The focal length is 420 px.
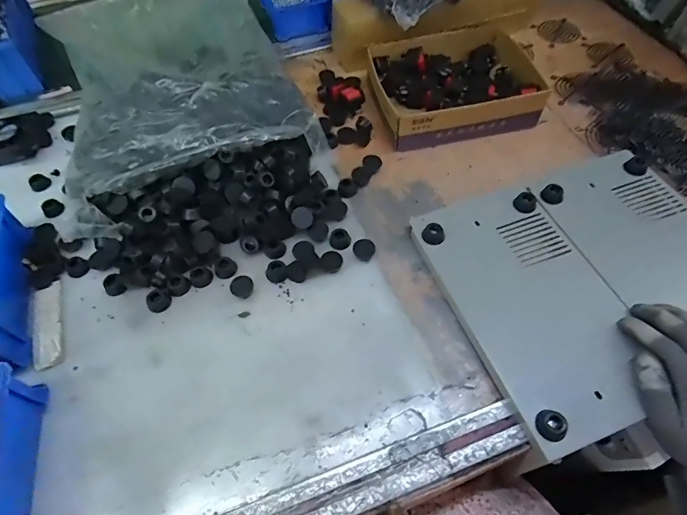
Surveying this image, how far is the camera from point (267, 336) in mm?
437

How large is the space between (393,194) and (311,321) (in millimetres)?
191

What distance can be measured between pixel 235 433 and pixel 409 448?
15.9 cm

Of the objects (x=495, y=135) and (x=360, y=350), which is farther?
(x=495, y=135)

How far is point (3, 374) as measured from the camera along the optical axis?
14.10 inches

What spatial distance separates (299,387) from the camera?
41.0 centimetres

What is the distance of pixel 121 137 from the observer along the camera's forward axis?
0.491 m

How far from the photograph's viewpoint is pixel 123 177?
1.521 ft

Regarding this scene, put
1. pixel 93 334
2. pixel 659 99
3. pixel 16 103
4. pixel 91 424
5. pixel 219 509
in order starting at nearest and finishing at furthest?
pixel 219 509 → pixel 91 424 → pixel 93 334 → pixel 659 99 → pixel 16 103

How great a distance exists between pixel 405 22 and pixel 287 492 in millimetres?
563

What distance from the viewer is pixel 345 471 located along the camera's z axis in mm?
367

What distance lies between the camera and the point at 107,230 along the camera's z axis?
0.479 m

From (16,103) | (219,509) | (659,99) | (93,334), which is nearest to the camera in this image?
(219,509)

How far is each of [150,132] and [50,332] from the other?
24.2cm

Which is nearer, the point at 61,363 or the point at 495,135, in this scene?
the point at 61,363

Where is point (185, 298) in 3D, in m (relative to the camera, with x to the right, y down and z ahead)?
(-0.172, 0.045, 0.461)

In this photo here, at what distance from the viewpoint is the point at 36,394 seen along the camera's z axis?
396mm

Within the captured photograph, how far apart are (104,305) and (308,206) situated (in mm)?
247

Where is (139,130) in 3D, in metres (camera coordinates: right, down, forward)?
(-0.238, -0.148, 0.492)

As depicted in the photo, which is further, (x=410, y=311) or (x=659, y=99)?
(x=659, y=99)

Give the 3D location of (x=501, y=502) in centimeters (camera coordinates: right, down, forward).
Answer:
(16.5, 25.6, 44.2)

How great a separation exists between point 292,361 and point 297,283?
85mm

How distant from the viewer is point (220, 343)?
0.434m
